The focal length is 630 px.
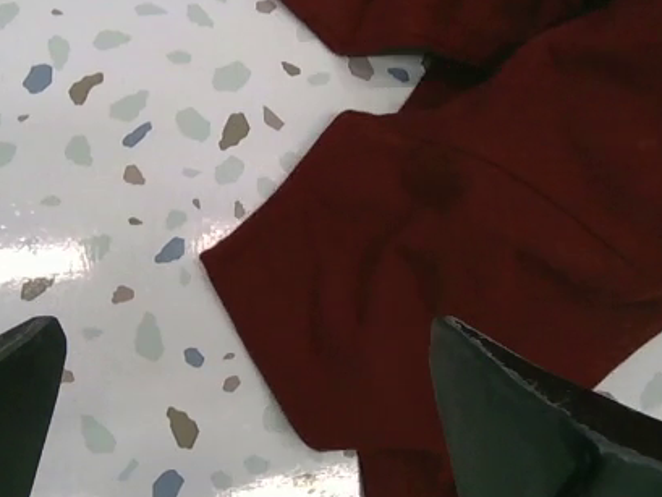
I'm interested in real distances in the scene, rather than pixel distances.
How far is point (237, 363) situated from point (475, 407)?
0.180 m

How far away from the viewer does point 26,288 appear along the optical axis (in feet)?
0.885

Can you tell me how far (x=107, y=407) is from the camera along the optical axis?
27.0cm

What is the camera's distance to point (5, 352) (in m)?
0.114

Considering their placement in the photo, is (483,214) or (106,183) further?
(106,183)

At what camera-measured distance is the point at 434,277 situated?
0.895 feet

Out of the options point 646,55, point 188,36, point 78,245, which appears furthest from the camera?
point 188,36

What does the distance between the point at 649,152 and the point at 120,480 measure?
9.88 inches

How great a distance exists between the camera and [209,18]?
30.6 centimetres

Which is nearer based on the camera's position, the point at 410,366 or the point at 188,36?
the point at 410,366

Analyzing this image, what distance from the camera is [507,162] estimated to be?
25.9 cm

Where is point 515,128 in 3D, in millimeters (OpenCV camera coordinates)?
(74, -48, 259)

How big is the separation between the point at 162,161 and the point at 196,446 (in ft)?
0.428

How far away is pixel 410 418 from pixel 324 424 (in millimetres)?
38

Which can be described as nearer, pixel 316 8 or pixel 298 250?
pixel 298 250

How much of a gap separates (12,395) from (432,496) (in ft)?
0.723

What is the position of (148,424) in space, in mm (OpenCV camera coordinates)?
(-80, 77, 273)

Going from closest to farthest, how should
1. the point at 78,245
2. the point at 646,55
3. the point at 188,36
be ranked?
1. the point at 646,55
2. the point at 78,245
3. the point at 188,36

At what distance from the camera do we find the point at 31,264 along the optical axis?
10.70 inches

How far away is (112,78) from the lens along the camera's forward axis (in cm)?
29.2

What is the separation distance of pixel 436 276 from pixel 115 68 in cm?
17.8

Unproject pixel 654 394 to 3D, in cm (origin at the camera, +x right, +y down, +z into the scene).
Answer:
(15.9, 7.2, 32.6)

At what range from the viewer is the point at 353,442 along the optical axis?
0.288 m
